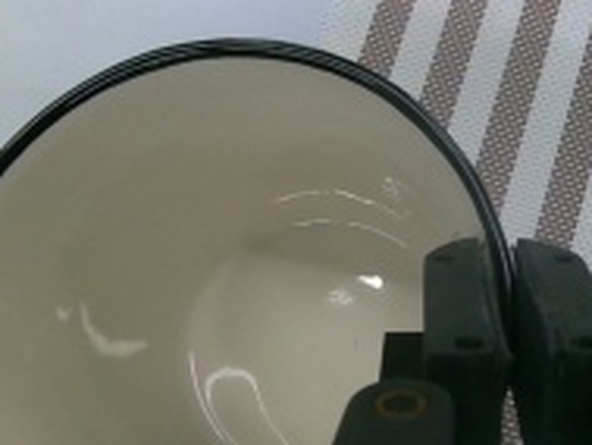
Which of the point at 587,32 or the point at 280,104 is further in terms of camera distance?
the point at 587,32

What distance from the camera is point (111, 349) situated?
12.8cm

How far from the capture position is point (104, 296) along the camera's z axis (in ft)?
0.410

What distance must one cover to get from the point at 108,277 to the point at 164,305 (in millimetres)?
21

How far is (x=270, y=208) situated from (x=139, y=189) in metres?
0.031

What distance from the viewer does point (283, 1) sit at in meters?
0.231

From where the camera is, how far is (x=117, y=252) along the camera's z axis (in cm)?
12.3

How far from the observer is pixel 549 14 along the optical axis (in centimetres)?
20.9

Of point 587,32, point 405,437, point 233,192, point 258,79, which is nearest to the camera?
point 405,437

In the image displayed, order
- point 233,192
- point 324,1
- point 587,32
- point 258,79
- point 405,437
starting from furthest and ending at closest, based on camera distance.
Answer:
point 324,1, point 587,32, point 233,192, point 258,79, point 405,437

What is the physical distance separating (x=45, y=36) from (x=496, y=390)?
0.217m

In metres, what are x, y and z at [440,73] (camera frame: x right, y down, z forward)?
(0.045, -0.047, 0.212)

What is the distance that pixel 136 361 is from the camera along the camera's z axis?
13.6 centimetres

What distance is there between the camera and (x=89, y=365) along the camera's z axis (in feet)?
0.397

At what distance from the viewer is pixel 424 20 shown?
0.716ft

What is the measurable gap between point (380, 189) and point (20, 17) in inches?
6.87

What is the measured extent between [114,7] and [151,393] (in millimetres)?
151

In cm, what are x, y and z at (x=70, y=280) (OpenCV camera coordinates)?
(-3.4, 0.9, 11.5)

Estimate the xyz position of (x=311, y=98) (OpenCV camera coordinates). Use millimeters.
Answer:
(3, -19, 106)

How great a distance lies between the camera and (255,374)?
16.6cm

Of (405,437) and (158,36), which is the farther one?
(158,36)

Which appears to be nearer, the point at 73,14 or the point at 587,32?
the point at 587,32

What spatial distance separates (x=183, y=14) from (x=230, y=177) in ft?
0.420
